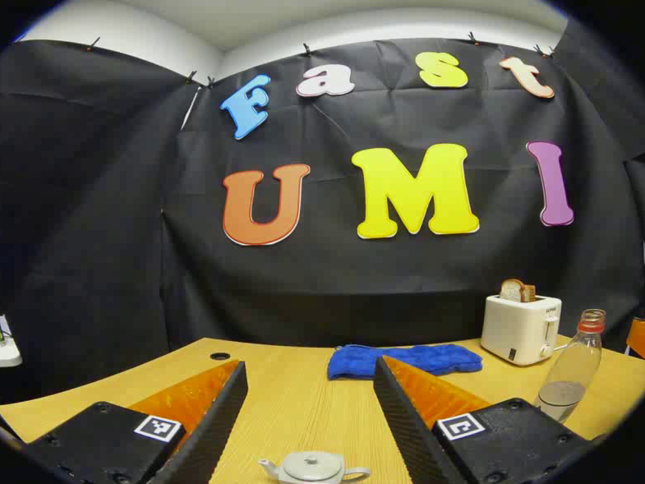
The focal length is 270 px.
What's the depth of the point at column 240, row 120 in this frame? 93.8 centimeters
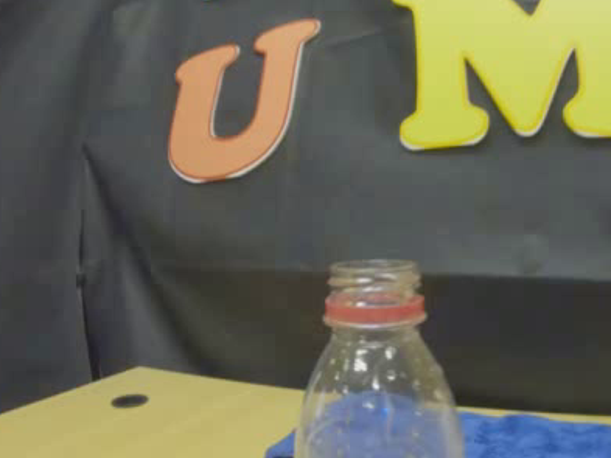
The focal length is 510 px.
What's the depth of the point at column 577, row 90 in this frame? 49.6 centimeters
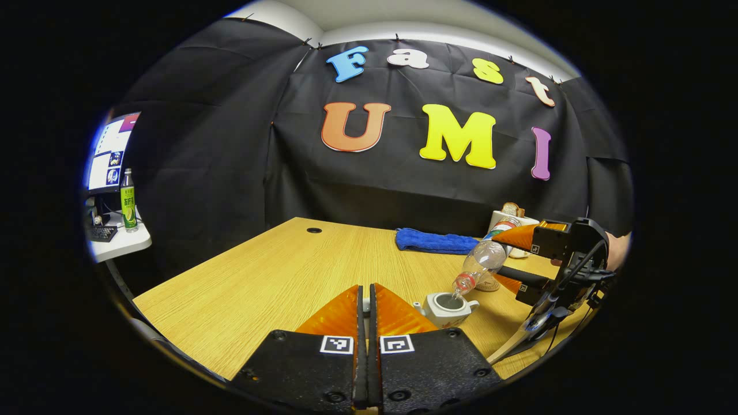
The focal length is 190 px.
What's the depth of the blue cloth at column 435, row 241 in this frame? 57.6 centimeters
